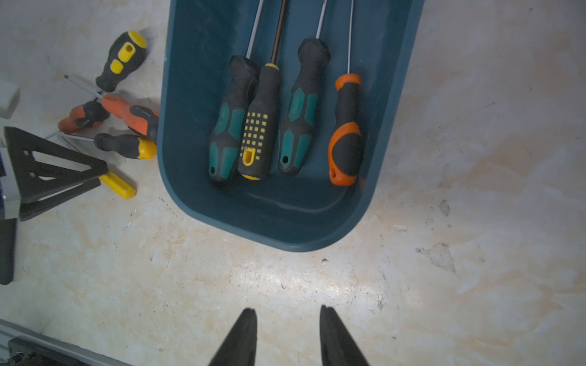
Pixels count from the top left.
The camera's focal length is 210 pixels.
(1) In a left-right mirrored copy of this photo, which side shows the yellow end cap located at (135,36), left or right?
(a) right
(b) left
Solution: a
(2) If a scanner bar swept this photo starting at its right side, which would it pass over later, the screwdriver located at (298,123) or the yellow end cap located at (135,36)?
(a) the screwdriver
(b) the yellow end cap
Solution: b
